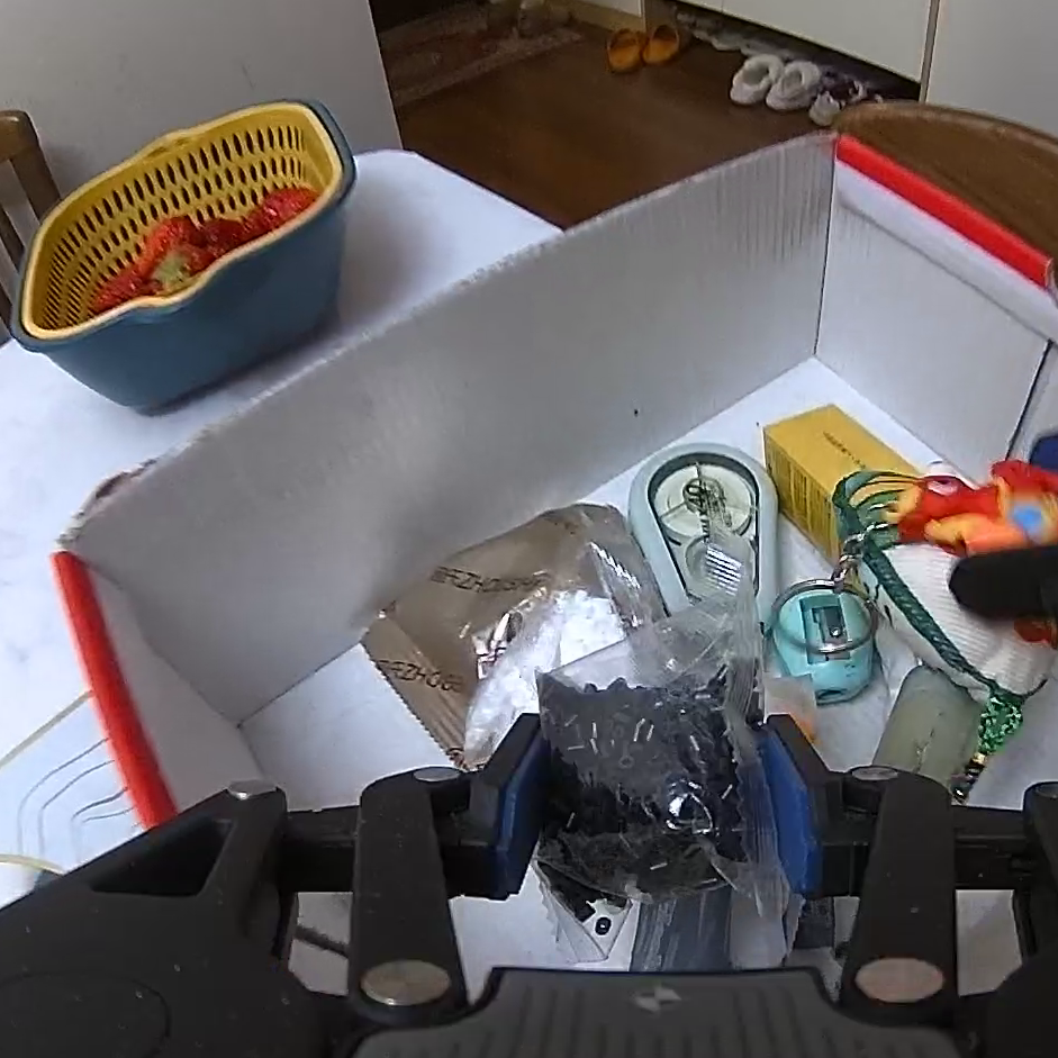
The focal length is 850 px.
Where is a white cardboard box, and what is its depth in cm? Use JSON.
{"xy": [804, 273], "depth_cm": 31.5}
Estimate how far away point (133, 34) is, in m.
0.813
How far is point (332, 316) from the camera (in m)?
0.394
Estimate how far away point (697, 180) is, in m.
0.252
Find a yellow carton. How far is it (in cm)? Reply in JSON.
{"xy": [822, 446], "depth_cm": 27.8}
